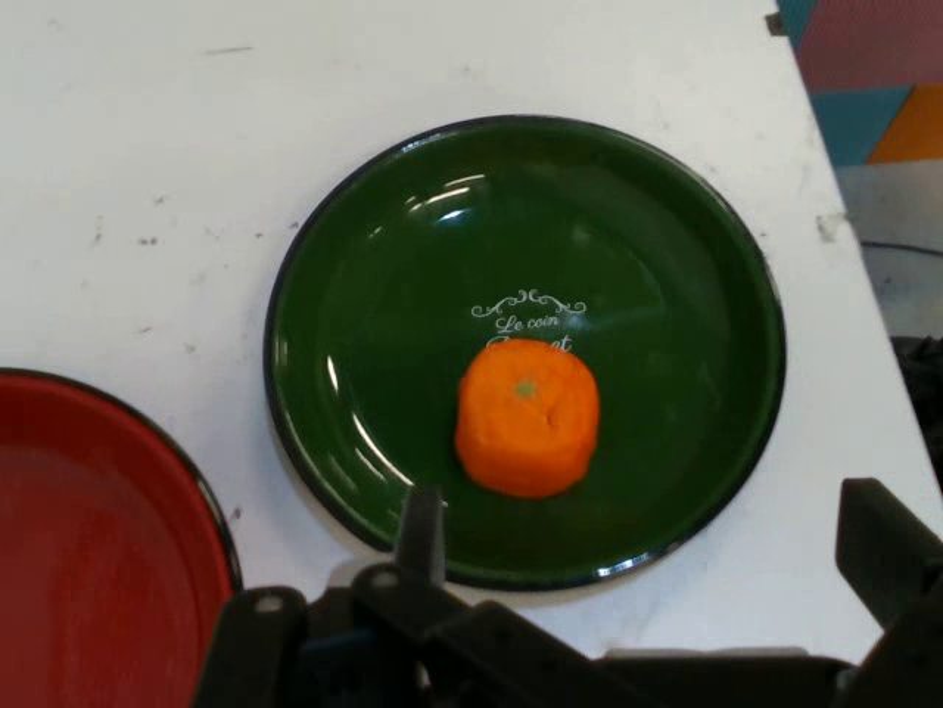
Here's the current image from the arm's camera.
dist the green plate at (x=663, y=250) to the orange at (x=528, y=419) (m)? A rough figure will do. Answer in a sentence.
A straight line from the green plate to the orange would be 0.13 m long.
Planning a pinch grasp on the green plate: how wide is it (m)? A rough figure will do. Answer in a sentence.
The breadth of the green plate is about 0.22 m.
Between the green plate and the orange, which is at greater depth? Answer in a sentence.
Of the green plate and the orange, the camera is farther from the green plate.
